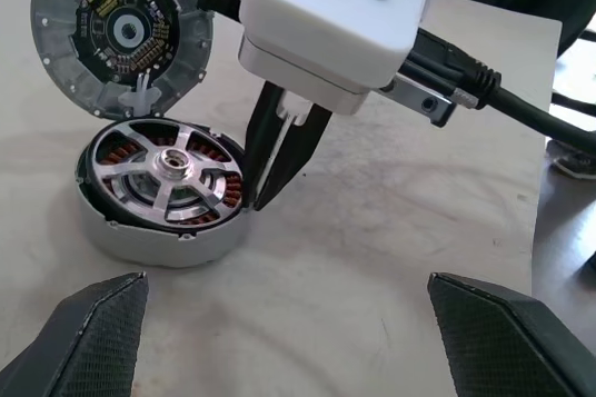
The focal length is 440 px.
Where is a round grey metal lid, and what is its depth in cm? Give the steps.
Pixel: (122, 46)
Edges: (37, 50), (209, 50)
Span in pixels = 209 - 37 = 172 px
True span ≈ 8.1 cm
Distance from the camera = focal length · true span / span in pixels = 440 · 8.1 / 172 = 20.7 cm
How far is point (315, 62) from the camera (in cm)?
12.0
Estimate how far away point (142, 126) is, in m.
0.231
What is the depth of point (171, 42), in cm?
21.5
